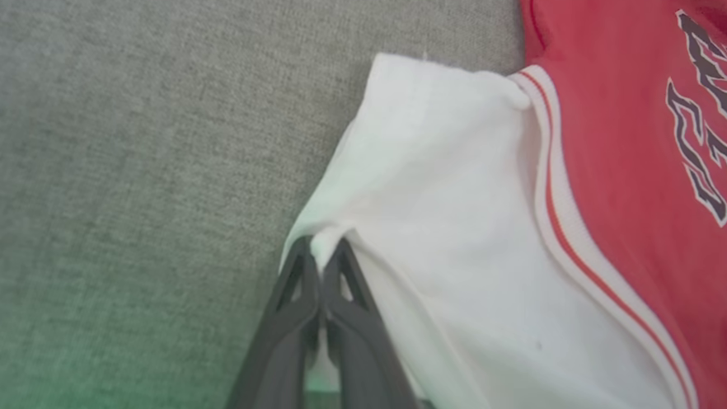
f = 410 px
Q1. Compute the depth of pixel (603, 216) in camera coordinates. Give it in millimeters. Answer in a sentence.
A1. That's 140 mm.

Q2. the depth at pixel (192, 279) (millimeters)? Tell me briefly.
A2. About 86 mm.

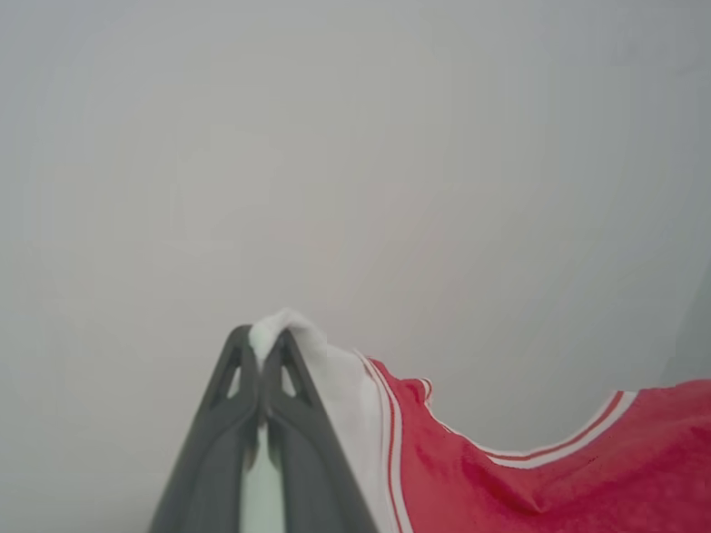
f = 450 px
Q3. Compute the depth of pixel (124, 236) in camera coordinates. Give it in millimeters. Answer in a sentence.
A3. That's 320 mm.

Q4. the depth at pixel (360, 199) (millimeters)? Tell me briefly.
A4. About 402 mm.

